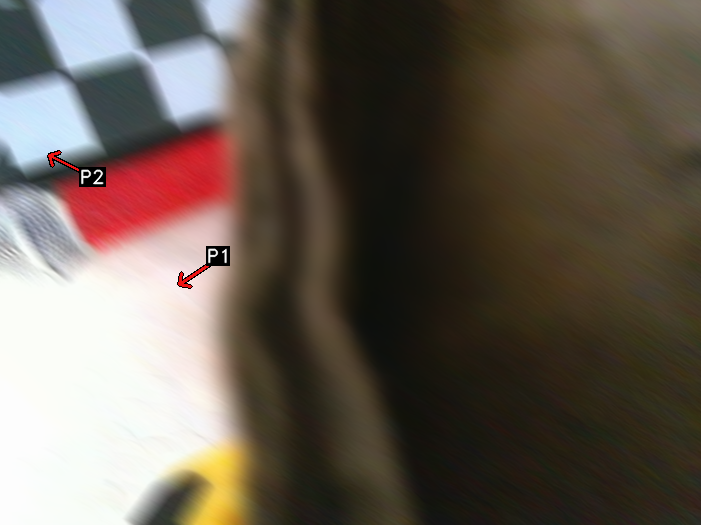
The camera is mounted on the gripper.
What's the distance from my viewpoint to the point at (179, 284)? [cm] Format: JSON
{"answer_cm": 27.7}
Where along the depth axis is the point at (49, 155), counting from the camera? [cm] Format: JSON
{"answer_cm": 21.9}
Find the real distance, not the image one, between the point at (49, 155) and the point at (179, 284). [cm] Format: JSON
{"answer_cm": 10.1}
